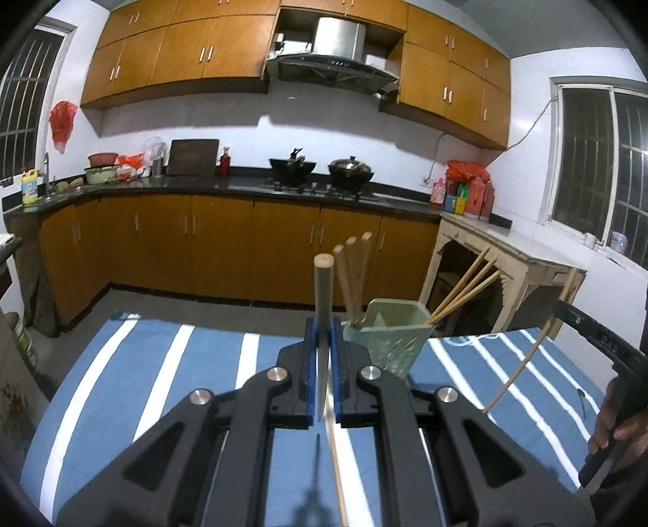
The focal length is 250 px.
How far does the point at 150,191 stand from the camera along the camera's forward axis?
1.189 metres

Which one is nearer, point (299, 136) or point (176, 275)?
point (176, 275)

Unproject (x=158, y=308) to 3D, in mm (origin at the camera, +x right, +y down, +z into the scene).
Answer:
(-1080, 288, 1349)

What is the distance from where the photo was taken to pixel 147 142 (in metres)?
1.457

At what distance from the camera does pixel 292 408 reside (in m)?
0.067

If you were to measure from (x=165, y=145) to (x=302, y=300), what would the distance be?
1.654 meters

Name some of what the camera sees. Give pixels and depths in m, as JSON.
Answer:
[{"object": "beige side table", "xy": [522, 259], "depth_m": 0.794}, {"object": "green utensil holder", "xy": [385, 336], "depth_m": 0.306}, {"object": "wooden chopstick", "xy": [322, 307], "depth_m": 0.106}]

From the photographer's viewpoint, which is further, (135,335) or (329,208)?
(329,208)

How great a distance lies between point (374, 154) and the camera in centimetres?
182.9

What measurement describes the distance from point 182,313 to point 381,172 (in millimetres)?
1805

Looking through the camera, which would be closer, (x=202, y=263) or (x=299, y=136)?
(x=202, y=263)

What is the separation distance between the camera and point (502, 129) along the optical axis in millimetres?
1477

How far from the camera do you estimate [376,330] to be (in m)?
0.296

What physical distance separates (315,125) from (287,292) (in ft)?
4.113

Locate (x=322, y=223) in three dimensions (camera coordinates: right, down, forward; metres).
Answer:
(-0.005, -0.236, 1.431)

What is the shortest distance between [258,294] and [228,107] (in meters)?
1.438

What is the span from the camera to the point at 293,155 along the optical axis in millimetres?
1449

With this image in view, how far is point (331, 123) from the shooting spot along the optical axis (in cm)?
169.6
